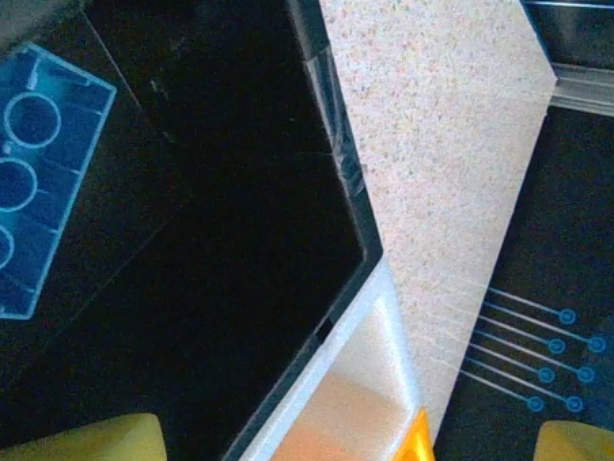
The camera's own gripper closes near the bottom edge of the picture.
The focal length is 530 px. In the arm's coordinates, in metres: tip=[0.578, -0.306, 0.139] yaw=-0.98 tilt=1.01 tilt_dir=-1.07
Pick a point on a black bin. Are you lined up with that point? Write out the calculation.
Black bin: at (219, 197)
Going straight down, the gripper lands at: (4, 259)
Error right in the image ≈ 0.063 m
Error up in the image ≈ -0.001 m
Image right, in the arm's axes = (cos(yaw), sin(yaw)) = (cos(-0.98), sin(-0.98)) = (0.557, -0.830)
Image up, in the arm's axes = (-sin(yaw), cos(yaw)) = (0.830, 0.557)
Move = error right × image right + error up × image up = 0.063 × (0.557, -0.830) + (-0.001) × (0.830, 0.557) = (0.034, -0.053) m
Target = tip + move = (0.578, -0.306) + (0.034, -0.053) = (0.612, -0.359) m
Distance to move = √(0.034² + (-0.053)²) = 0.063 m
Lined up (within 0.02 m)? 0.063 ≥ 0.02, so no
